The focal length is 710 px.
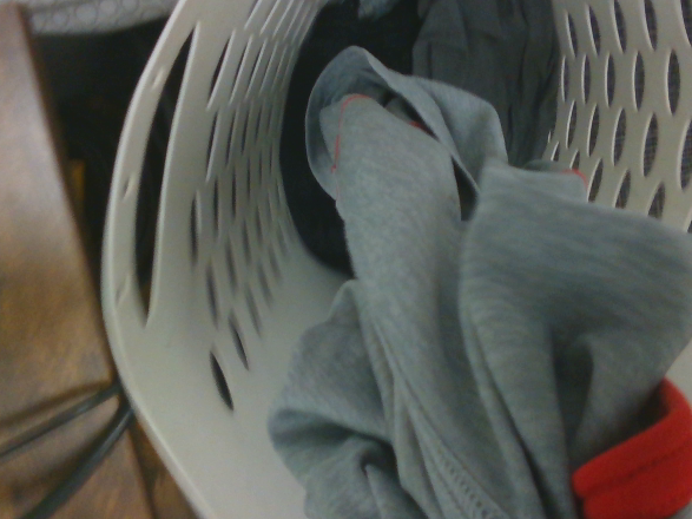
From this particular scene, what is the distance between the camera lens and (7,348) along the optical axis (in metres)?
0.401

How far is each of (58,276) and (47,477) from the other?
0.115 metres

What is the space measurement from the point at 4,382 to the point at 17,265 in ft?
0.217

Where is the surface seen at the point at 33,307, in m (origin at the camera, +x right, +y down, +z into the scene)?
(-0.174, 0.027, 0.401)

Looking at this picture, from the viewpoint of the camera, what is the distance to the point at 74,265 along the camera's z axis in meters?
0.402

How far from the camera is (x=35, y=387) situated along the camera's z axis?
404mm

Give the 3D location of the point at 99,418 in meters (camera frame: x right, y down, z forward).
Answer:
(-0.141, 0.091, 0.410)

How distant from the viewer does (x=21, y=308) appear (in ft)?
1.314

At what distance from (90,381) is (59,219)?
9.3 centimetres

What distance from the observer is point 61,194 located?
399 millimetres

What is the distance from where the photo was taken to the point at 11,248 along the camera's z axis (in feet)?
1.300

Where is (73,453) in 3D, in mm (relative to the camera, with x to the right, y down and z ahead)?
(-156, 111, 411)

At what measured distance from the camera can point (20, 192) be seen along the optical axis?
0.394 m

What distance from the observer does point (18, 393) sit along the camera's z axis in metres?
0.403

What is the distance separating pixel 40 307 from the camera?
402 millimetres

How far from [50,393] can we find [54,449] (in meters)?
0.034
